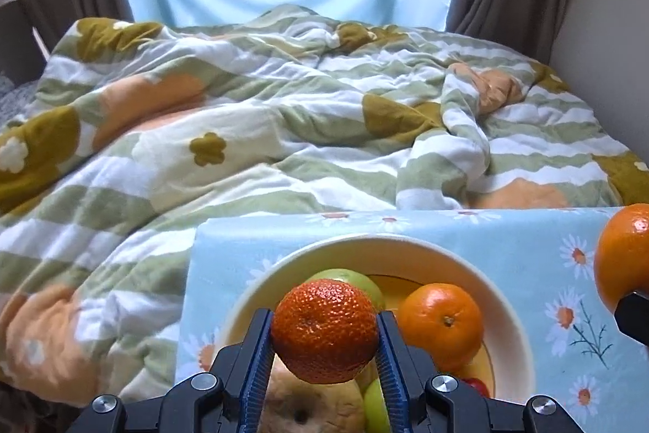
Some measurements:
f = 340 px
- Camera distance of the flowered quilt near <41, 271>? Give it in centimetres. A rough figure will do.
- 43cm
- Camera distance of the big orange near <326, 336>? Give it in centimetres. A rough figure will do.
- 10cm
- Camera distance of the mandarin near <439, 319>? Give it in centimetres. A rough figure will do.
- 18cm
